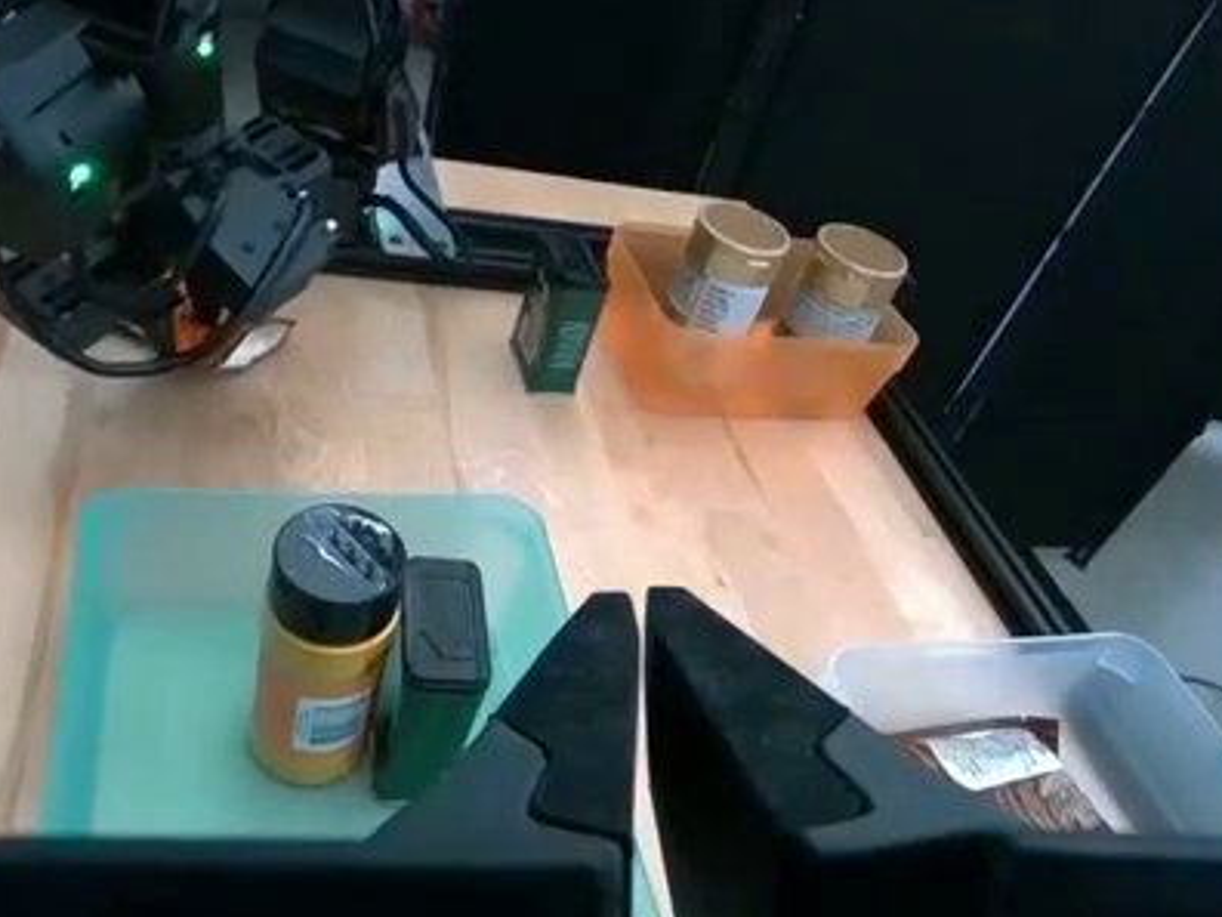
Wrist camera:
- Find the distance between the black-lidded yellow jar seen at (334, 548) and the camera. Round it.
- 33 centimeters
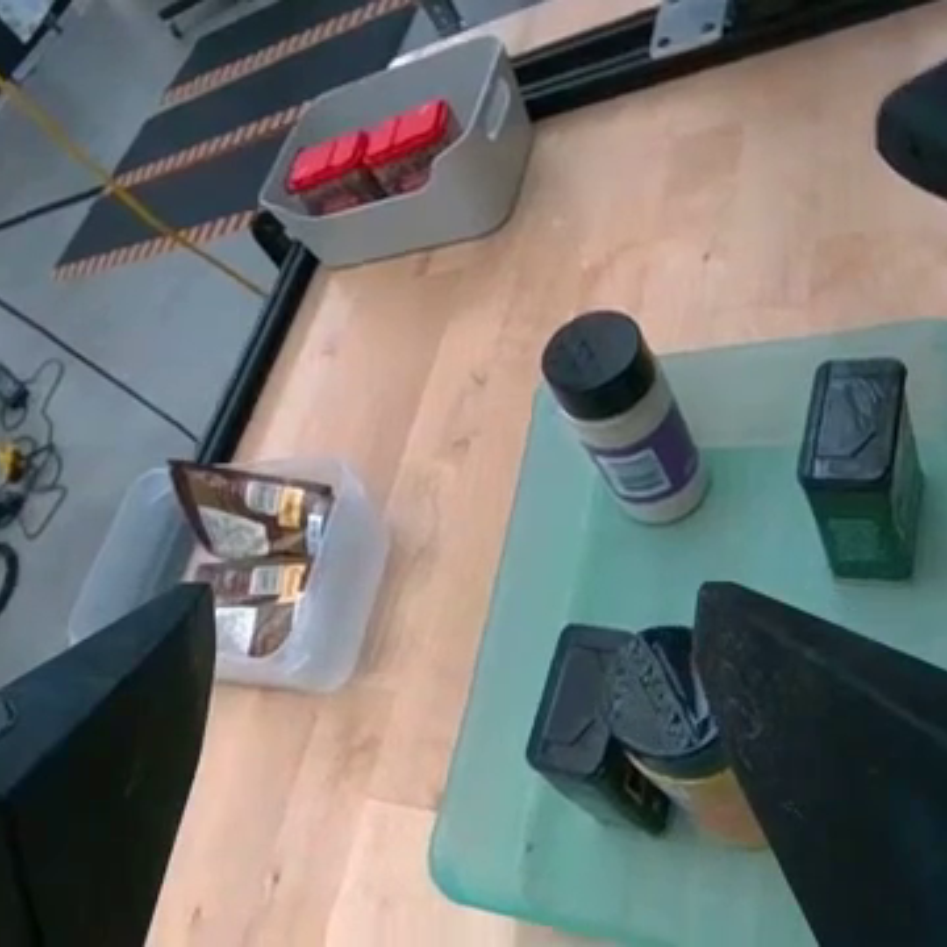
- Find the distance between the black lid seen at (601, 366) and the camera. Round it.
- 35 centimeters
